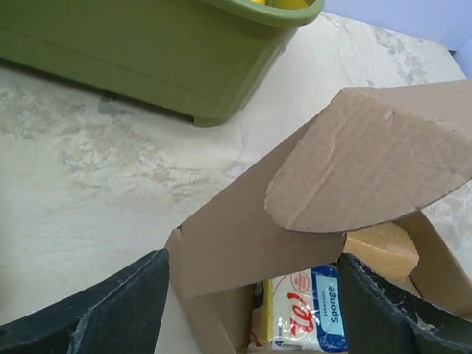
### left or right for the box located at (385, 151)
right

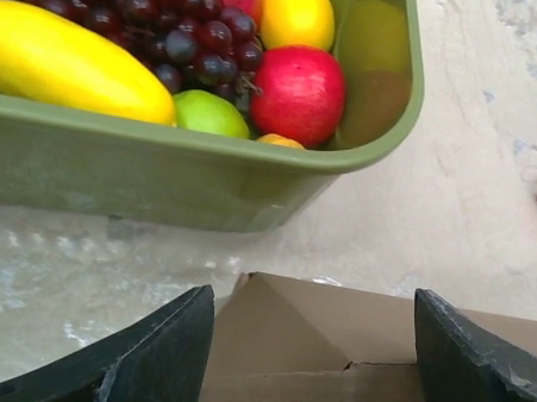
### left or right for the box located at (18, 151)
left

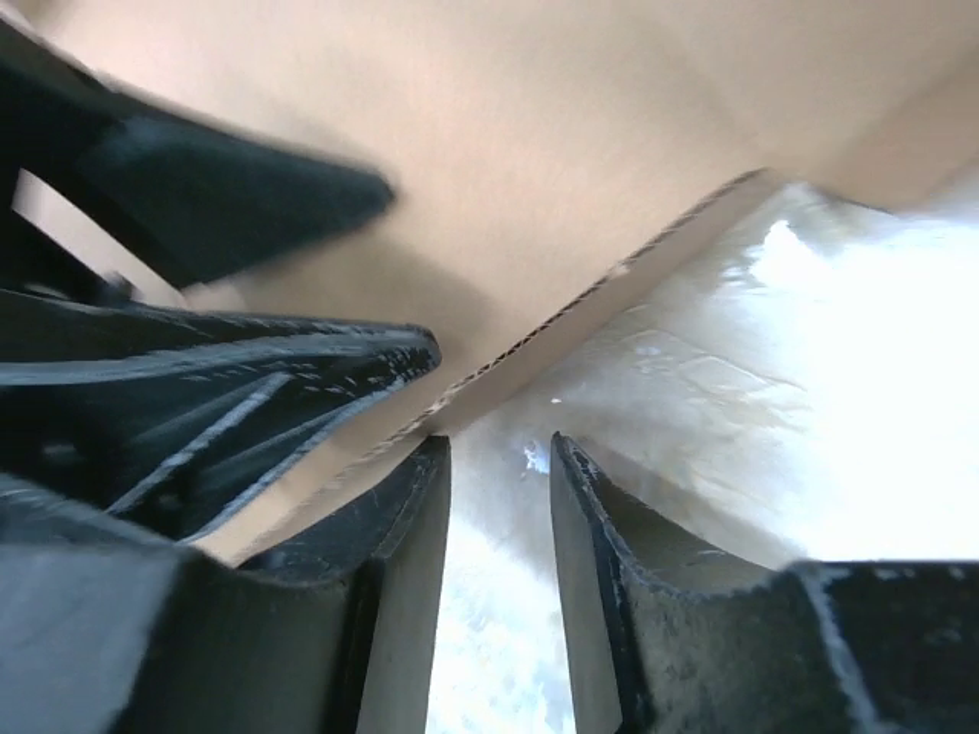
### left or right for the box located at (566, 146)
right

